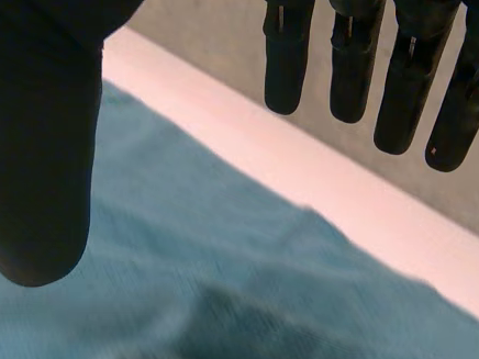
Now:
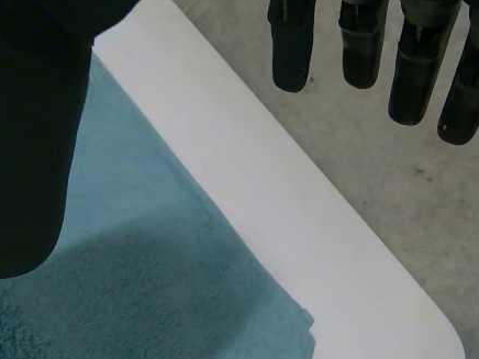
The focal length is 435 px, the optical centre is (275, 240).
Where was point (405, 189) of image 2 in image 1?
out of view
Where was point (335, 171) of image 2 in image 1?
[446, 205]
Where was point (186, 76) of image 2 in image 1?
[294, 166]
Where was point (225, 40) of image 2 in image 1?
[312, 122]
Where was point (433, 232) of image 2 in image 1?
out of view
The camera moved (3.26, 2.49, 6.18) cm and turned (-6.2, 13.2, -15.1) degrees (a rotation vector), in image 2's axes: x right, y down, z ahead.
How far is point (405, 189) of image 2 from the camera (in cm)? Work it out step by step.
Match in image 1: out of view, so can't triangulate
Depth by eye ~ 62.4 cm
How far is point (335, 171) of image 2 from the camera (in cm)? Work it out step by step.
Match in image 1: (446, 205)
Lens distortion: small
With the camera's turn undone = (446, 205) rotated by (6.2, -13.2, 15.1) degrees = (349, 192)
Shift in y = 192 - 171 = 21 px
Pixels from centre = 192 - 240 = -48 px
Depth = (focal length * move down - pixels from centre * move ahead) / shift = (435 * 2.49 - (-48) * 6.18) / 21 = (1083.15 - (-296.64)) / 21 = 1379.79 / 21 = 65.7 cm
